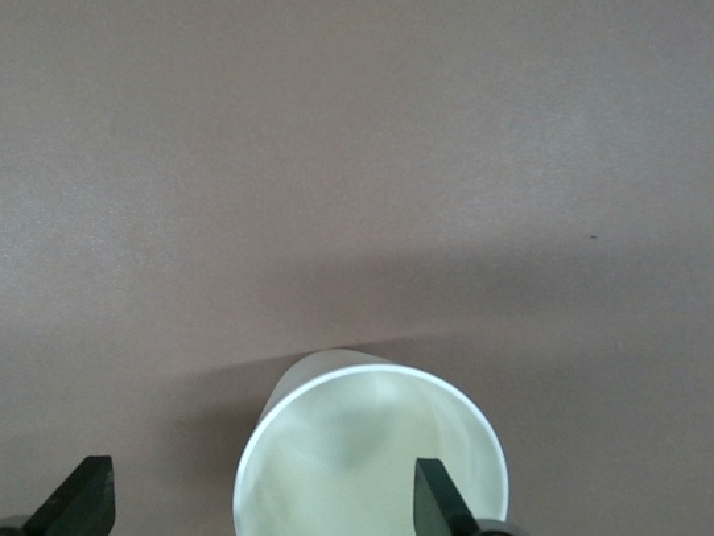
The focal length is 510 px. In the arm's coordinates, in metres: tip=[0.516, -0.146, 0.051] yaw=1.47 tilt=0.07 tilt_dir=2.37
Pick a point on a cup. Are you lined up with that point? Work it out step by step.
Cup: pixel (325, 475)
Where the gripper would land: (263, 487)
Offset right in the picture ≈ 0.024 m
Offset up in the picture ≈ -0.017 m (measured in the arm's xy plane; from this camera angle, the point appears above the landing spot)
Picture right, in the arm's axes = (cos(yaw), sin(yaw)) = (cos(1.47), sin(1.47)) = (0.101, 0.995)
Picture up, in the arm's axes = (-sin(yaw), cos(yaw)) = (-0.995, 0.101)
Move = offset right × picture right + offset up × picture up = 0.024 × (0.101, 0.995) + (-0.017) × (-0.995, 0.101) = (0.019, 0.022) m
Goal = tip + move = (0.516, -0.146) + (0.019, 0.022) = (0.535, -0.124) m
Distance to move = √(0.019² + 0.022²) = 0.029 m
Lined up (within 0.02 m)? 0.029 ≥ 0.02, so no
